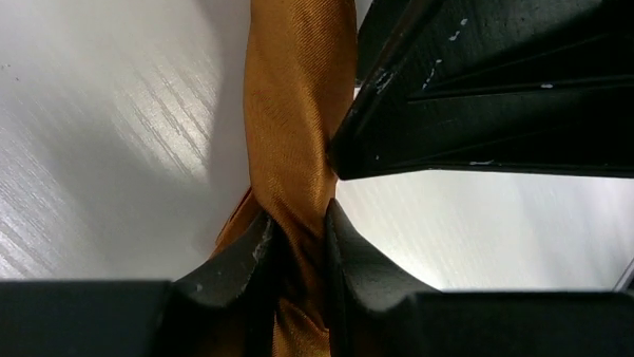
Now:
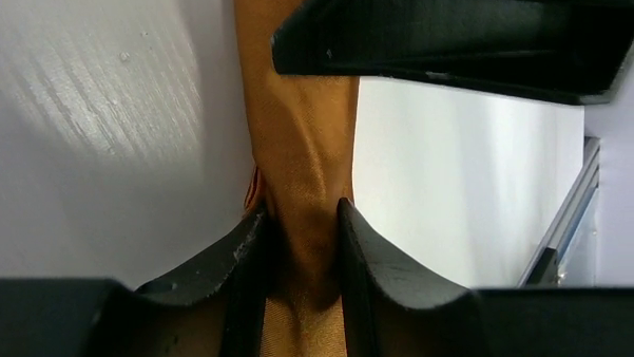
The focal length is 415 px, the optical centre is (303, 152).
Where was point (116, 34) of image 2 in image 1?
out of view
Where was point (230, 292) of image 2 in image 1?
on the gripper
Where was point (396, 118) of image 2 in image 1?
hidden
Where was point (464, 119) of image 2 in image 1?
hidden
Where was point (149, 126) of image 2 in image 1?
[32, 156]
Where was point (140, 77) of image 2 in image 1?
[11, 108]
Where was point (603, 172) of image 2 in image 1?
out of view
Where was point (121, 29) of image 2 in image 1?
out of view
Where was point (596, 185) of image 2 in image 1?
out of view
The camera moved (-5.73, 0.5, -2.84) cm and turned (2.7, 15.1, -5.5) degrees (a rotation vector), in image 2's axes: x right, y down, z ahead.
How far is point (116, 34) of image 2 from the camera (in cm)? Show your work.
Same point in image 1: out of view, so can't triangulate
Estimated depth ~ 10.8 cm
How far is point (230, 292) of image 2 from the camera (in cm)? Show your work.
Same point in image 1: it moves with the camera, so can't triangulate
Estimated depth ~ 7.5 cm
